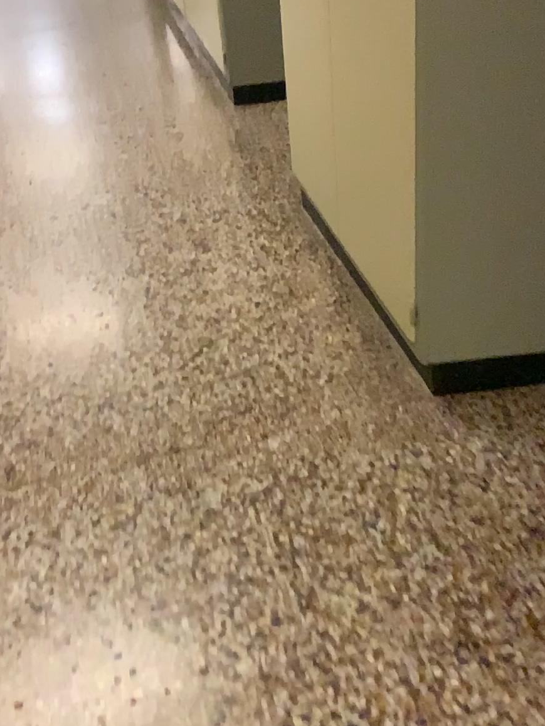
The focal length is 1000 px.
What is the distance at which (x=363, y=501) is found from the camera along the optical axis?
212 centimetres

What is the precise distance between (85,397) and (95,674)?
92 cm

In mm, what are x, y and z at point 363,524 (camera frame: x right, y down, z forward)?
(186, 330, 2059)

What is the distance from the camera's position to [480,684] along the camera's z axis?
170 centimetres

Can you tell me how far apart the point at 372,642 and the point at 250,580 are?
28 cm

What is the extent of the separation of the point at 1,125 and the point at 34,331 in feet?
6.92

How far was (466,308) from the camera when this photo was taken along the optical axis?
226cm

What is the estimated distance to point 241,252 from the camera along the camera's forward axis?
10.5ft

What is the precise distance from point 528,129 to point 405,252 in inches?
15.1

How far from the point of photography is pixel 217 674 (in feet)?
5.77

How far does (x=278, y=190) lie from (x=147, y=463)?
1.61m

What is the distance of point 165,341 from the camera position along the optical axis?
276 centimetres

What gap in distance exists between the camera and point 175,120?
4416 millimetres

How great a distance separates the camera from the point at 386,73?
2.23 m

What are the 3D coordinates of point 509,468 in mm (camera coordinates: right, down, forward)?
(510, 227, 2171)

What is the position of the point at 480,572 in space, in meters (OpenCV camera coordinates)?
(0.40, 0.40, 1.92)

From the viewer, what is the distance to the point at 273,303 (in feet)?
9.48
